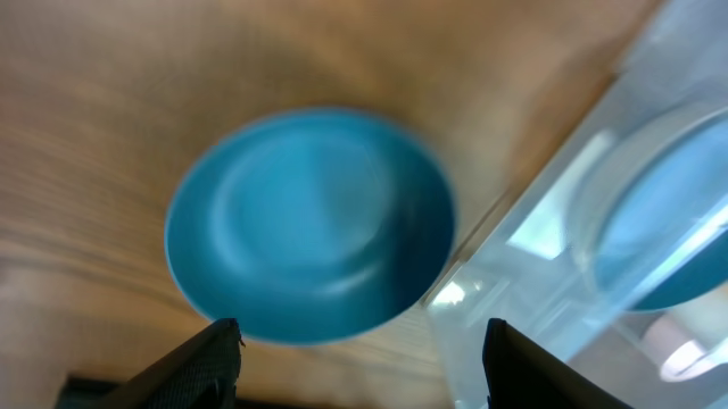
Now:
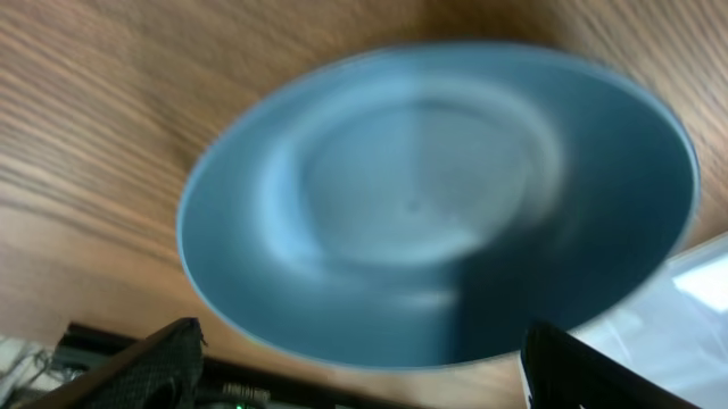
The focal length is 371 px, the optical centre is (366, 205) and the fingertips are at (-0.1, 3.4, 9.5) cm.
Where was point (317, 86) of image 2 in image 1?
[233, 145]
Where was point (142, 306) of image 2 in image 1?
[136, 343]
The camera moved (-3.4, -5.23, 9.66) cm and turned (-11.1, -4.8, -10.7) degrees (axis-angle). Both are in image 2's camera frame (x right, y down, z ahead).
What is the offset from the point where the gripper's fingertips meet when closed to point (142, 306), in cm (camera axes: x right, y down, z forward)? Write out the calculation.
Same point in image 1: (136, 343)
Lens distortion: small
Without the rotation = (136, 343) rotated by (11.1, 4.8, 10.7) degrees = (172, 224)
Shift in y = 224 - 306 = -82 px
Pixels from centre = 224 - 205 = 19 px
Depth = (focal length · move down - pixels from centre · move ahead) / shift = (371 · (-5.23) - 19 · 9.66) / (-82) = (-1940.33 - 183.54) / (-82) = -2123.87 / (-82) = 25.9 cm
Right of the camera ≈ -15.8 cm
Down from the camera ≈ 7.1 cm
Offset = (right, down, depth) - fingertips = (-15.8, 7.1, 25.9) - (-0.1, 3.4, 9.5) = (-15.7, 3.7, 16.4) cm
Between the fingers? no
